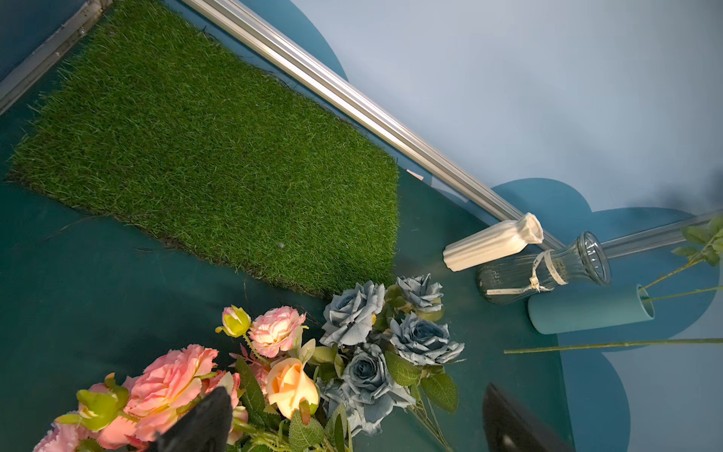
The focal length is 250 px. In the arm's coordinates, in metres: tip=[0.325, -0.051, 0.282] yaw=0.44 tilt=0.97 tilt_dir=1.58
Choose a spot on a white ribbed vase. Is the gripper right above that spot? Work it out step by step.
White ribbed vase: at (498, 242)
Going straight down, the gripper lands at: (243, 366)
Offset right in the image ≈ 0.381 m
Offset up in the image ≈ 0.184 m
Image right, in the arm's axes = (cos(yaw), sin(yaw)) = (cos(0.44), sin(0.44)) = (0.905, 0.426)
Image up, in the arm's axes = (-sin(yaw), cos(yaw)) = (-0.426, 0.905)
Move = offset right · image right + offset up · image up = 0.381 · (0.905, 0.426) + 0.184 · (-0.426, 0.905) = (0.266, 0.329) m
New position = tip + move = (0.325, -0.051) + (0.266, 0.329) = (0.591, 0.278) m
Length of the move = √(0.266² + 0.329²) = 0.423 m
Lined up (within 0.02 m)? 0.423 ≥ 0.02, so no
